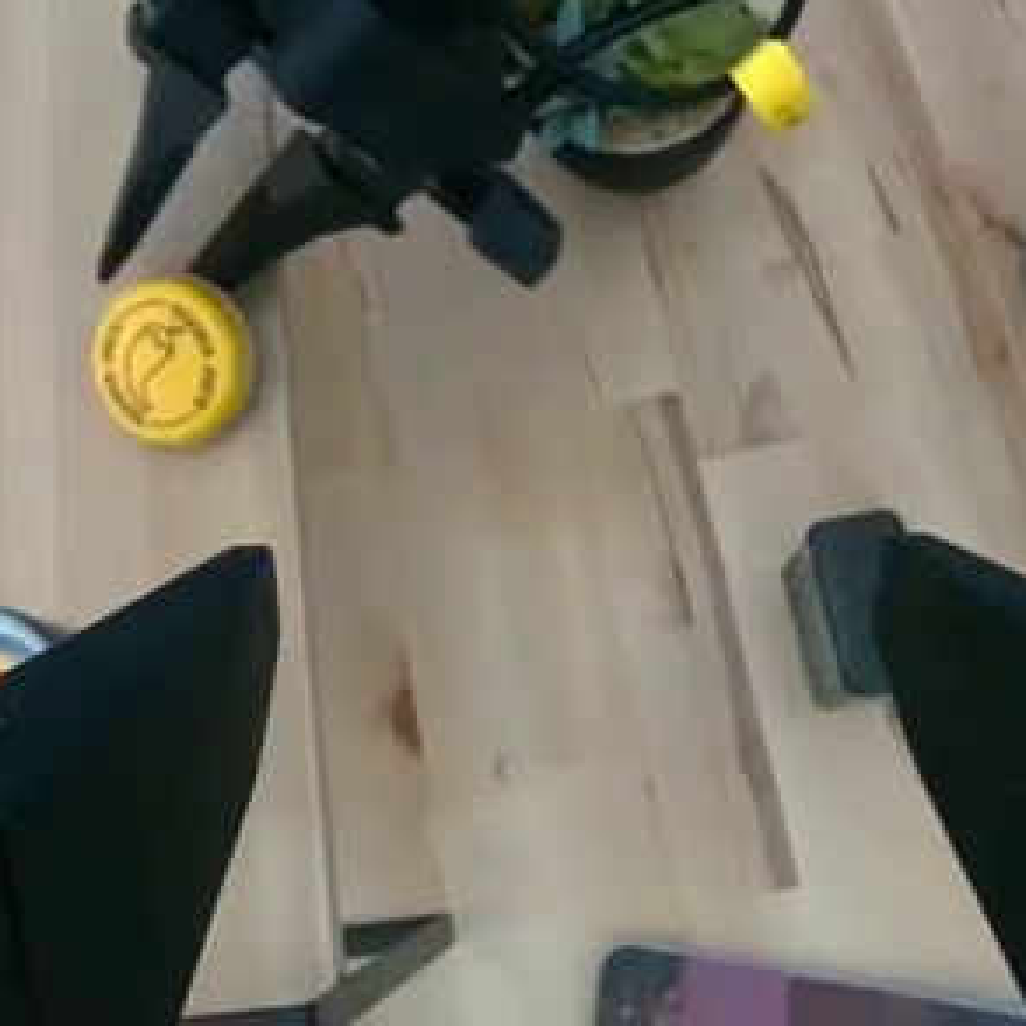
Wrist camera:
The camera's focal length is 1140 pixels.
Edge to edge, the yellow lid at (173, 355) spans 5.0 centimetres.
